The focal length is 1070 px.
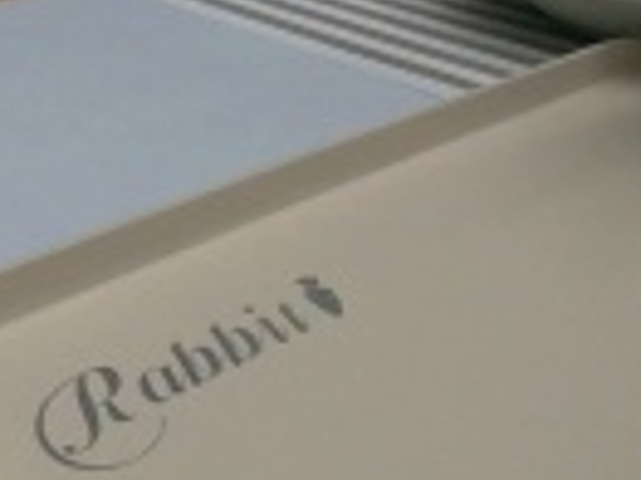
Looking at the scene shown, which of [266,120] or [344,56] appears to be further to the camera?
[344,56]

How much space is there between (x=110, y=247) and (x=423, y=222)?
10.2 cm

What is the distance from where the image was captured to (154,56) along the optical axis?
467 millimetres

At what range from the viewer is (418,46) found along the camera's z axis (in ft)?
1.65

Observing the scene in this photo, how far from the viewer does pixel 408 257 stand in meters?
0.32

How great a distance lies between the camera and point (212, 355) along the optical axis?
0.866ft

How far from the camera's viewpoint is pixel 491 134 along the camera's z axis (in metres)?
0.41

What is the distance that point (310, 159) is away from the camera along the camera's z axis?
347 millimetres

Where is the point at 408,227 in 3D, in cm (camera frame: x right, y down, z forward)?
(2.5, -0.3, 33.8)

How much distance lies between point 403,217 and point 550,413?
97 mm

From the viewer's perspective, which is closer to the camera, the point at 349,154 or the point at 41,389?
the point at 41,389

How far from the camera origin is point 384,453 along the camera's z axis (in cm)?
24.0

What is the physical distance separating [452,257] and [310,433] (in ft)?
0.32

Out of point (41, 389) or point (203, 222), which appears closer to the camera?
point (41, 389)

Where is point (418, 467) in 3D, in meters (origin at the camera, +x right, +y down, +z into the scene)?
(0.020, 0.049, 0.237)

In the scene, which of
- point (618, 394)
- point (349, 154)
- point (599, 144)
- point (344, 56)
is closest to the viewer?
point (618, 394)

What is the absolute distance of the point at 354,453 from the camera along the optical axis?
9.40 inches

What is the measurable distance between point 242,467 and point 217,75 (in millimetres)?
250

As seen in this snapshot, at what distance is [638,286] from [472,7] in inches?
10.51

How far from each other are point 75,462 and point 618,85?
0.31 m

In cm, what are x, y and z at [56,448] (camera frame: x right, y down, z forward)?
(-5.7, 4.5, 22.6)

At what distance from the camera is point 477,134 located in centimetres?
40.6

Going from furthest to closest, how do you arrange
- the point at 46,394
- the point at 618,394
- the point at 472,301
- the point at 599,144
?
the point at 599,144
the point at 472,301
the point at 618,394
the point at 46,394
